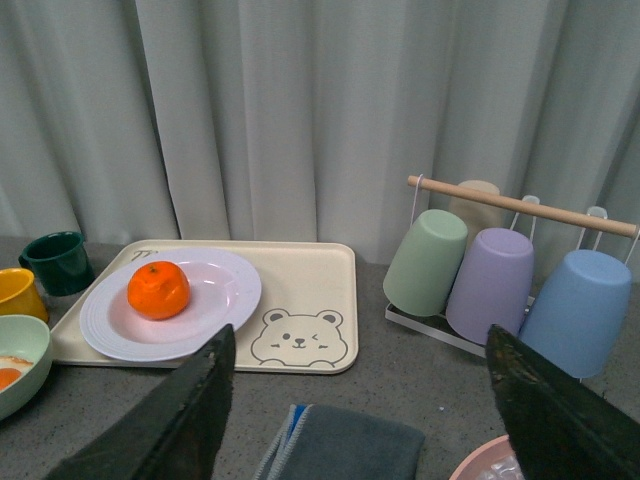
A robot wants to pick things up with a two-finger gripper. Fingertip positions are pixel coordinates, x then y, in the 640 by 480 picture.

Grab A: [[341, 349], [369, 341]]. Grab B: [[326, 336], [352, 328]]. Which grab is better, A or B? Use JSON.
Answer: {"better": "A", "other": "misses"}

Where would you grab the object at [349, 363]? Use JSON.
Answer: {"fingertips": [[330, 362], [348, 379]]}

